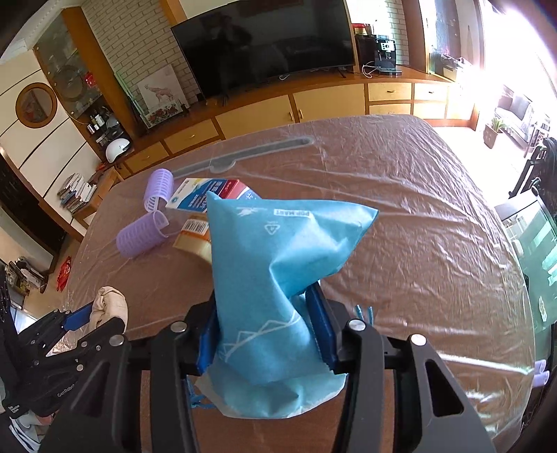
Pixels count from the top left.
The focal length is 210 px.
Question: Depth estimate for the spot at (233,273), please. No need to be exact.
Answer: 8 centimeters

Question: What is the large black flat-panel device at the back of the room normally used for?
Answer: It is a television, normally used for watching shows and videos.

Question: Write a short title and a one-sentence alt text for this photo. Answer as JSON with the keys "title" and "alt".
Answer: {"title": "Gripper Over a Brown Table", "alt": "A black gripper holds a crinkled light blue bag over a table with a shiny brown covering, with wooden cabinets and a large dark screen in the background."}

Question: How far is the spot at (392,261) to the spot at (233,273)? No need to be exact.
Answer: 14 centimeters

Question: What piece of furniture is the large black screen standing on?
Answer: The screen is standing on a long wooden cabinet with drawers.

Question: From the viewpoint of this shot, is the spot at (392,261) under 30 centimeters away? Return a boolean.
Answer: true

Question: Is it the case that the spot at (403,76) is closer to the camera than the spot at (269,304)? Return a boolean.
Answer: false

